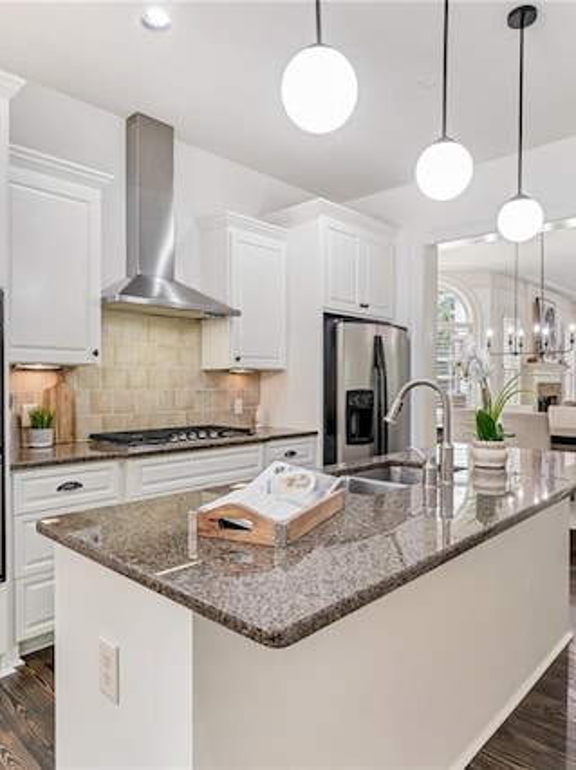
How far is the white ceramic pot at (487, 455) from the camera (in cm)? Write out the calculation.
Endpoints: (470, 454), (508, 454)
True span: about 14.5 cm
Span in the image = 508 - 470 = 38 px
Focal length: about 550 px
Distance = focal length * true span / span in the image = 550 * 14.5 / 38 = 209.9 cm
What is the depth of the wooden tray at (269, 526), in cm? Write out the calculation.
Endpoints: (194, 525), (342, 508)
True span: about 33.5 cm
Span in the image = sqrt((342 - 194)^2 + (525 - 508)^2) = 149 px
Distance = focal length * true span / span in the image = 550 * 33.5 / 149 = 123.7 cm
